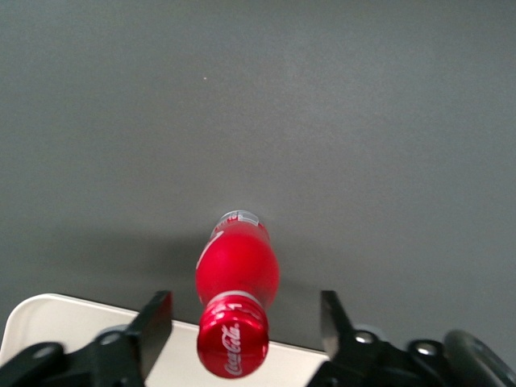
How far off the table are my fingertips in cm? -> Approx. 13.1 cm.
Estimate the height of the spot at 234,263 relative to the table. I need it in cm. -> Approx. 13.3 cm.
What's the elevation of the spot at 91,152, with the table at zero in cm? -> Approx. 0.0 cm.
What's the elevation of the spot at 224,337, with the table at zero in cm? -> Approx. 18.0 cm.
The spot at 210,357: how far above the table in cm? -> Approx. 17.9 cm.
